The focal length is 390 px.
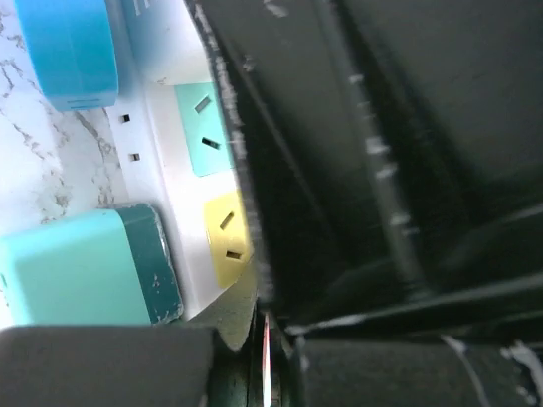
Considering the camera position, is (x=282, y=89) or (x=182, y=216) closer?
(x=282, y=89)

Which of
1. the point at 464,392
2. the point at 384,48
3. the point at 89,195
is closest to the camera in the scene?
the point at 464,392

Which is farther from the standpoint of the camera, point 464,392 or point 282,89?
point 282,89

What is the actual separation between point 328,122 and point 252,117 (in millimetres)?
13

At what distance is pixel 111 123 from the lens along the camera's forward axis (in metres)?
0.140

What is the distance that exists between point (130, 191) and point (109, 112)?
29 mm

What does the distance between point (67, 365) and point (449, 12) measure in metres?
0.053

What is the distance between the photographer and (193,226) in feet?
0.443

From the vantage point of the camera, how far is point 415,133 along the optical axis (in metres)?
0.049

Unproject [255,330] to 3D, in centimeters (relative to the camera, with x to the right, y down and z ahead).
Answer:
(-0.3, 2.5, 7.6)

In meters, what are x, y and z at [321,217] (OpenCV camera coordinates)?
(0.008, 0.002, 0.061)

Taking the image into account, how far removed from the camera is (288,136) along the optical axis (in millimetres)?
62

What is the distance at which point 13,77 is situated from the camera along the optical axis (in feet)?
0.391

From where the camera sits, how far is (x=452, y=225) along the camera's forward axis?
0.154 ft

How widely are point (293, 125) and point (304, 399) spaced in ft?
0.137

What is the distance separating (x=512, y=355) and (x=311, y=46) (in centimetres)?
4.6

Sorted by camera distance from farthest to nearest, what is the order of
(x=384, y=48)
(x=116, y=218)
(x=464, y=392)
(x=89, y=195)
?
(x=89, y=195)
(x=116, y=218)
(x=384, y=48)
(x=464, y=392)

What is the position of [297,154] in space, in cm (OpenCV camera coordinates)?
(0.4, -0.8, 6.2)

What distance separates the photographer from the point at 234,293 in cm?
9.9

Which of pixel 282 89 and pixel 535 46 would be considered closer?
pixel 535 46

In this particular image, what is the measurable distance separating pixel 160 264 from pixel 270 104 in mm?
81

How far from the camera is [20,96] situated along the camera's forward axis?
12.1cm

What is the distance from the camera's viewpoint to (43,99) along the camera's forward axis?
125 mm
